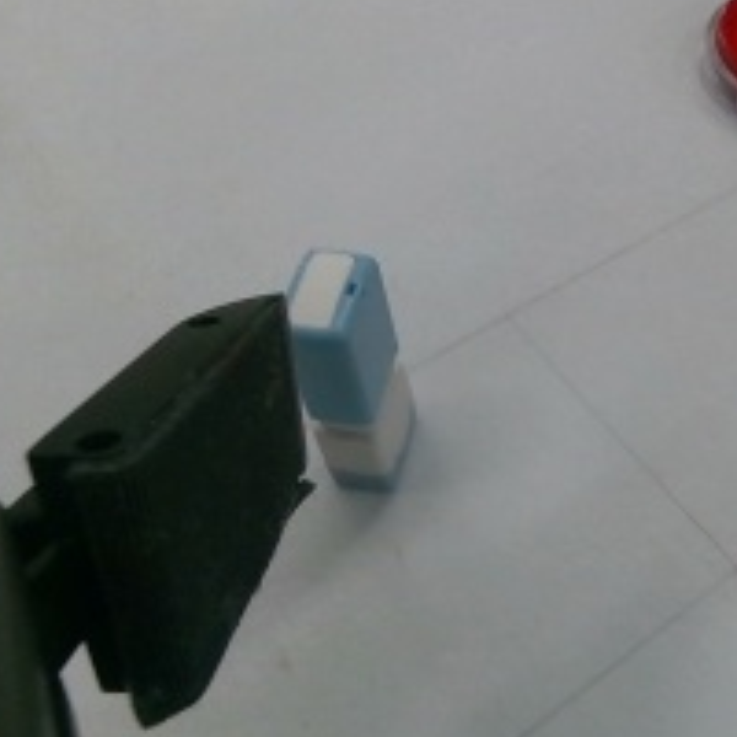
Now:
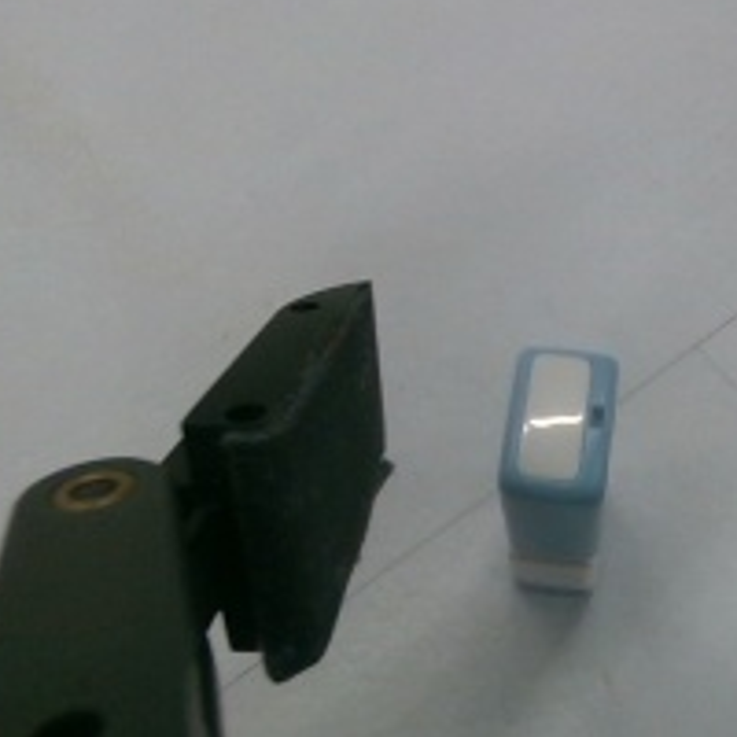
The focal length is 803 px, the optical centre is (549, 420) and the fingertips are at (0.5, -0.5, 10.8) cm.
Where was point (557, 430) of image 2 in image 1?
[320, 296]
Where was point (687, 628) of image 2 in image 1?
[471, 520]
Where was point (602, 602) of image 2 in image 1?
[403, 498]
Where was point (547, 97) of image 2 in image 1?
[417, 135]
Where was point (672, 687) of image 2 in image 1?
[452, 562]
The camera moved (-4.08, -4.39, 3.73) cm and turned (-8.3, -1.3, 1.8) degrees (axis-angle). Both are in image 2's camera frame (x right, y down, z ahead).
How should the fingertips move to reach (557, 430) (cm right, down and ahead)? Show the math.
In image 1: (320, 296)
Lens distortion: small
With the camera's turn undone = (320, 296) rotated by (8.3, 1.3, -1.8) degrees = (327, 182)
Shift in y = 182 - 430 = -248 px
Pixels from centre = 182 - 420 = -238 px
Depth = (focal length * move down - pixels from centre * move ahead) / shift = (803 * (-4.39) - (-238) * 3.73) / (-248) = (-3525.17 - (-887.74)) / (-248) = -2637.43 / (-248) = 10.6 cm
Right of the camera = (x - centre x) * depth / focal length = (557 - 549) * 10.6 / 803 = 0.1 cm
Down from the camera = (y - centre y) * depth / focal length = (430 - 420) * 10.6 / 803 = 0.1 cm
Offset = (right, down, depth) - fingertips = (0.1, 0.1, 10.6) - (0.5, -0.5, 10.8) = (-0.4, 0.6, -0.2) cm
Between the fingers? yes
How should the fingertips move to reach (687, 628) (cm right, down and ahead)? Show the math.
In image 1: (471, 520)
Lens distortion: small
With the camera's turn undone = (471, 520) rotated by (8.3, 1.3, -1.8) degrees = (491, 405)
Shift in y = 405 - 628 = -223 px
Pixels from centre = 405 - 420 = -15 px
Depth = (focal length * move down - pixels from centre * move ahead) / shift = (803 * (-4.39) - (-15) * 3.73) / (-223) = (-3525.17 - (-55.95)) / (-223) = -3469.22 / (-223) = 15.6 cm
Right of the camera = (x - centre x) * depth / focal length = (687 - 549) * 15.6 / 803 = 2.7 cm
Down from the camera = (y - centre y) * depth / focal length = (628 - 420) * 15.6 / 803 = 4.0 cm
Offset = (right, down, depth) - fingertips = (2.7, 4.0, 15.6) - (0.5, -0.5, 10.8) = (2.2, 4.5, 4.8) cm
Between the fingers? no
